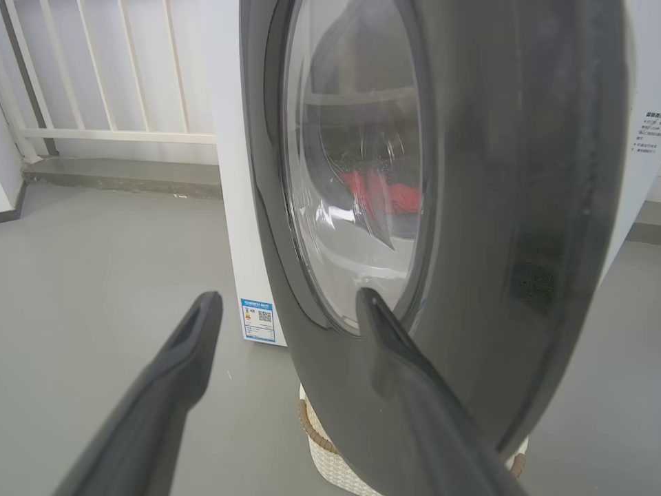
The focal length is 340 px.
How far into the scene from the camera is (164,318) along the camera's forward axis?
2.564ft

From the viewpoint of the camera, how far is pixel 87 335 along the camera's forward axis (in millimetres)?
714

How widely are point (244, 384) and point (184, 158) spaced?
1.060 metres

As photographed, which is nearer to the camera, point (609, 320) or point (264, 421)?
point (264, 421)

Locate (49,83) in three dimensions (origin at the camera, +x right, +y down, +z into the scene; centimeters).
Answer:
(-109.4, -65.0, 121.7)

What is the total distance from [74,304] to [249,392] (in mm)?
533

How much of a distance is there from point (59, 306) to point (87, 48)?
974 mm

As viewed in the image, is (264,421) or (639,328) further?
(639,328)

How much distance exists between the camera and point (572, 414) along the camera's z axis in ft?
2.155

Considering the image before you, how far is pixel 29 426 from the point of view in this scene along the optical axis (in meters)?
0.529

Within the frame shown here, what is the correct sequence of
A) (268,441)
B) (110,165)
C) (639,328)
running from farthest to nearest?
(110,165), (639,328), (268,441)

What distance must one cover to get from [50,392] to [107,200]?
946 millimetres

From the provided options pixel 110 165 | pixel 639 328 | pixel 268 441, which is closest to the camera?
pixel 268 441

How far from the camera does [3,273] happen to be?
2.883 feet

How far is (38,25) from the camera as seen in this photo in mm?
1124

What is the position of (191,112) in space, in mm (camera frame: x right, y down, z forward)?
(-526, -511, 1246)

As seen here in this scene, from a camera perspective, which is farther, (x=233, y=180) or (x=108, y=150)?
(x=108, y=150)

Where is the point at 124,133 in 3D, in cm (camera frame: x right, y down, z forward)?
(-81.5, -45.6, 127.4)

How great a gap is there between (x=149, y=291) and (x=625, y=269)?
145.1 cm

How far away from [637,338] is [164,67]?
64.47 inches

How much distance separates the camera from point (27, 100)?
1.243 meters

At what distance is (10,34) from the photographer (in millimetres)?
1120

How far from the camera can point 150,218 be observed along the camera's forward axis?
3.969 feet
